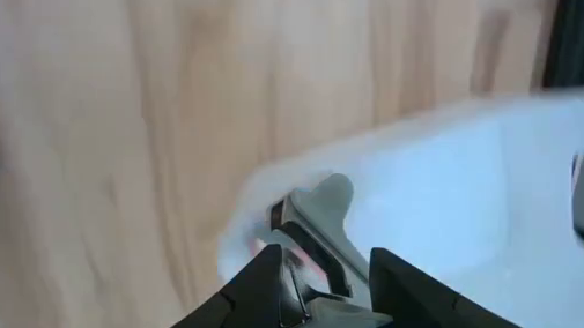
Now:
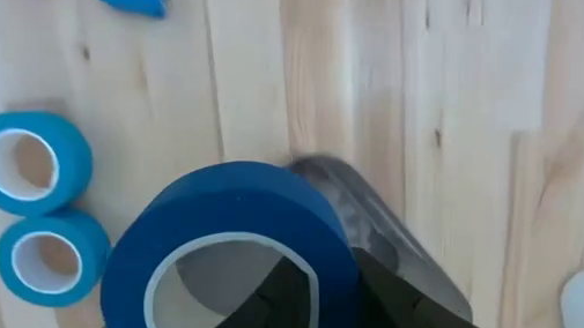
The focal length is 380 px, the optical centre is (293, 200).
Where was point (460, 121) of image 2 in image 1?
out of view
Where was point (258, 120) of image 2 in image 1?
out of view
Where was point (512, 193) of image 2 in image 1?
[134, 55]
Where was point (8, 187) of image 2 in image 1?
out of view
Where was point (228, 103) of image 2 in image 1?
out of view
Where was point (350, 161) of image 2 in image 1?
out of view
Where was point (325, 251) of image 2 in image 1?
moved
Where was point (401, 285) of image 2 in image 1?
on the gripper
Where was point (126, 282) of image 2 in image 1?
moved
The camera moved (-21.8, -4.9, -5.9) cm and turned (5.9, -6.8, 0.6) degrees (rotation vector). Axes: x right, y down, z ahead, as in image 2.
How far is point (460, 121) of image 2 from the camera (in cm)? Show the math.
Match in image 1: out of view, so can't triangulate
Depth ≈ 25.7 cm
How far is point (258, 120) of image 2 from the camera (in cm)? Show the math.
Match in image 1: out of view, so can't triangulate
Depth ≈ 24.7 cm
